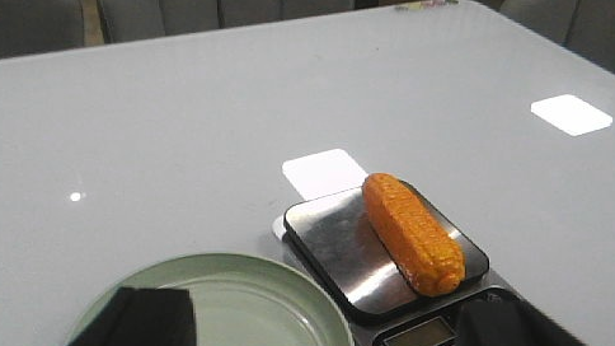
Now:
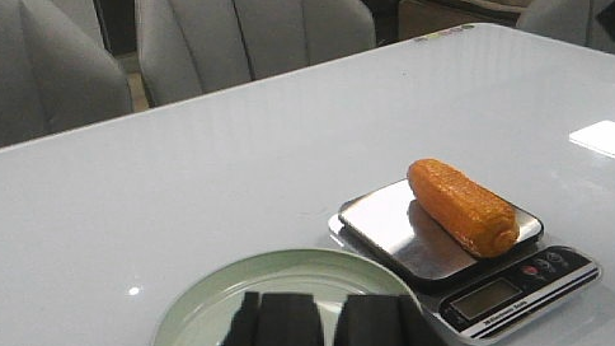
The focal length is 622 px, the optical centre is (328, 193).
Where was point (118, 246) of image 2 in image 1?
[44, 214]
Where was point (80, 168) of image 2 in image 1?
[14, 109]
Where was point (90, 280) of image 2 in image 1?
[8, 253]
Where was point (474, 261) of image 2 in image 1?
[415, 297]
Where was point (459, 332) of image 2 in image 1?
out of view
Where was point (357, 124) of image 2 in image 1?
[321, 101]
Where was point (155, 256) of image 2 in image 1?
[83, 232]
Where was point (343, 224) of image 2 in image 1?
[287, 230]
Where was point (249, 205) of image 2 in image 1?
[193, 184]
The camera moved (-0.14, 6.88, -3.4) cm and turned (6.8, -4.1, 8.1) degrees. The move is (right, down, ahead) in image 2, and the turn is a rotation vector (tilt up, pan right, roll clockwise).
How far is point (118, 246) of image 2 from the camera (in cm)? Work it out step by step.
Match in image 1: (44, 214)
Lens distortion: small
Corrected for the turn = (44, 214) rotated by (-6.8, 4.1, -8.1) degrees = (103, 323)
Parallax in y = 323 − 246 = 77 px
Pixels from centre = 323 − 193 = 130 px
Depth = (focal length × move down − pixels from centre × move ahead) / parallax = (622 × 6.88 − 130 × (-3.4)) / 77 = (4279.36 − (-442)) / 77 = 4721.36 / 77 = 61.3 cm
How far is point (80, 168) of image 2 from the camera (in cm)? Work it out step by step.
Match in image 1: (14, 109)
Lens distortion: small
Corrected for the turn = (14, 109) rotated by (-6.8, 4.1, -8.1) degrees = (66, 225)
Parallax in y = 225 − 168 = 57 px
Pixels from centre = 225 − 193 = 32 px
Depth = (focal length × move down − pixels from centre × move ahead) / parallax = (622 × 6.88 − 32 × (-3.4)) / 57 = (4279.36 − (-108.8)) / 57 = 4388.16 / 57 = 77.0 cm
